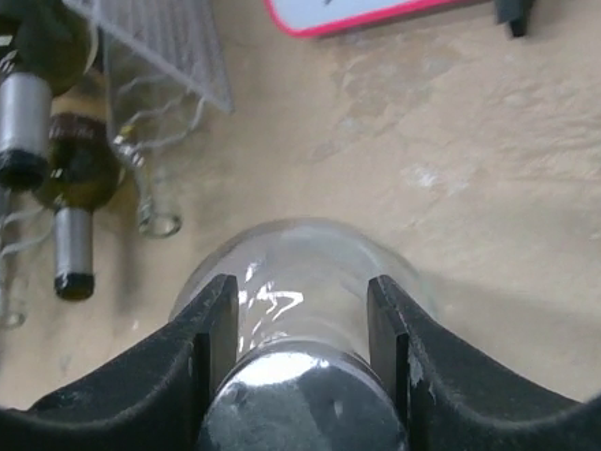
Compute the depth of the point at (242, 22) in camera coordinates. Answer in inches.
Roughly 20.0 inches from the viewpoint.

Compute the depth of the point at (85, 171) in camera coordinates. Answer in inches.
Roughly 18.6 inches from the viewpoint.

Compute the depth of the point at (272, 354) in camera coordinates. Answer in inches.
Roughly 3.5 inches from the viewpoint.

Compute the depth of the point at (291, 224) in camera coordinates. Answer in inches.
Roughly 15.2 inches from the viewpoint.

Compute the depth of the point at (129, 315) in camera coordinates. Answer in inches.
Roughly 18.0 inches from the viewpoint.

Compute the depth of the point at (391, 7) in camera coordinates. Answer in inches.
Roughly 14.7 inches from the viewpoint.

